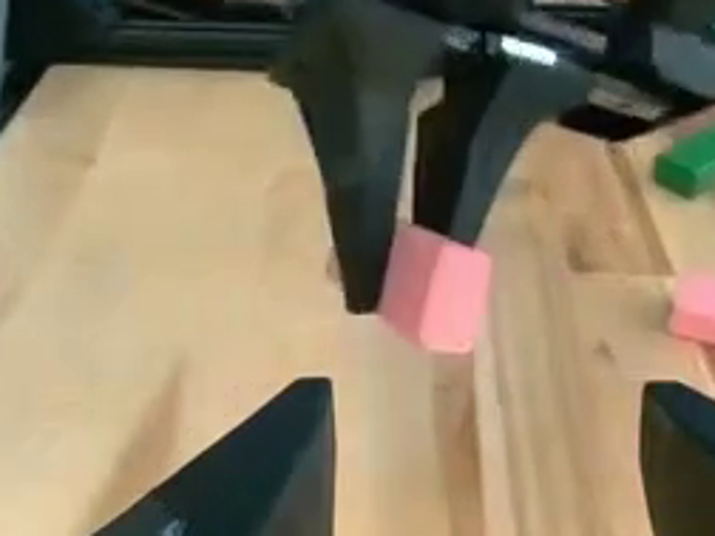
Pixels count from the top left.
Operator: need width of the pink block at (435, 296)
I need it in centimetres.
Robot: I'd say 2.6 cm.
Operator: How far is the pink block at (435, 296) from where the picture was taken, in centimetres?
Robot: It's about 23.1 cm away.
